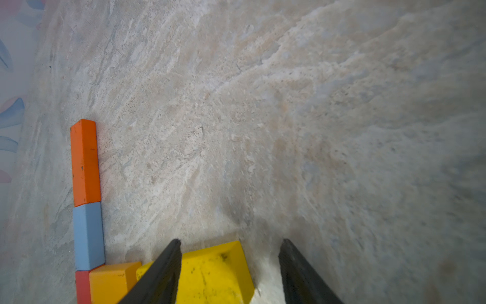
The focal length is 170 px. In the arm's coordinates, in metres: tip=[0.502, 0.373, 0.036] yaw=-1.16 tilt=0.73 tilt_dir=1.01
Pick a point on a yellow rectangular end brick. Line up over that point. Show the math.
Yellow rectangular end brick: pixel (215, 270)
Spot straight below the gripper: (243, 240)
Offset right in the image ≈ -0.013 m
Offset up in the image ≈ -0.015 m
Image right, in the arm's axes = (cos(yaw), sin(yaw)) = (cos(-1.16), sin(-1.16)) = (0.399, -0.917)
Image up, in the arm's axes = (-sin(yaw), cos(yaw)) = (0.917, 0.399)
Move = offset right × image right + offset up × image up = -0.013 × (0.399, -0.917) + (-0.015) × (0.917, 0.399) = (-0.019, 0.006) m
Target = tip + move = (0.502, 0.373) + (-0.019, 0.006) = (0.483, 0.379) m
Length of the move = √((-0.019)² + 0.006²) = 0.01992 m
Lined up before moving (within 0.02 m)? 0.01992 < 0.02, so yes
